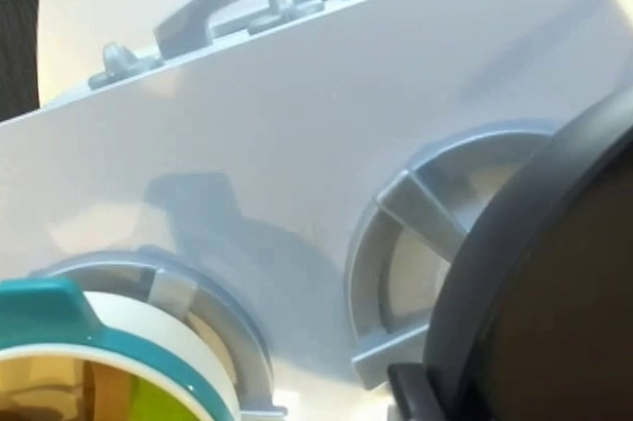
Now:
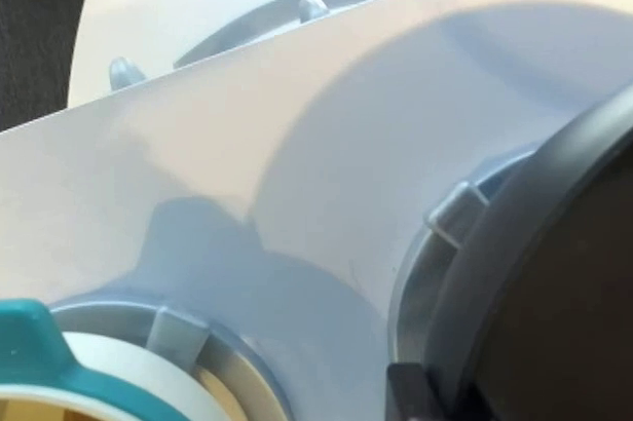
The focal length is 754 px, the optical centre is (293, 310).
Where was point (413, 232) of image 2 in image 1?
[364, 204]
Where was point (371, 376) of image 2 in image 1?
[332, 322]
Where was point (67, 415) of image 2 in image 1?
[91, 362]
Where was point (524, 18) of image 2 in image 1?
[460, 26]
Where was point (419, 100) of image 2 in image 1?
[372, 93]
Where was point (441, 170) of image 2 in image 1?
[389, 152]
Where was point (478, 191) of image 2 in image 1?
[415, 176]
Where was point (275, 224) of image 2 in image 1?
[252, 196]
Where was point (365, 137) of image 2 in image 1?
[326, 123]
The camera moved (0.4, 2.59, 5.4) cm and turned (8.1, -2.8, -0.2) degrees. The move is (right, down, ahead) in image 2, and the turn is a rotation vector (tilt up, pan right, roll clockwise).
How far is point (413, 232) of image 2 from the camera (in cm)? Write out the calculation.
Match in image 1: (364, 204)
Lens distortion: small
With the camera's turn undone = (364, 204) rotated by (-8.1, 2.8, 0.2) degrees = (401, 311)
Parallax in y = 311 - 232 = 79 px
Pixels from centre = 311 - 310 = 1 px
Depth = (focal length × move down - pixels from centre × move ahead) / parallax = (754 × 2.59 - 1 × 5.4) / 79 = (1952.86 - 5.4) / 79 = 1947.46 / 79 = 24.7 cm
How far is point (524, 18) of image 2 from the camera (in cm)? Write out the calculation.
Match in image 1: (460, 26)
Lens distortion: small
With the camera's turn undone = (460, 26) rotated by (-8.1, 2.8, 0.2) degrees = (492, 140)
Parallax in y = 140 - 18 = 122 px
Pixels from centre = 140 - 310 = -170 px
Depth = (focal length × move down - pixels from centre × move ahead) / parallax = (754 × 2.59 - (-170) × 5.4) / 122 = (1952.86 - (-918)) / 122 = 2870.86 / 122 = 23.5 cm
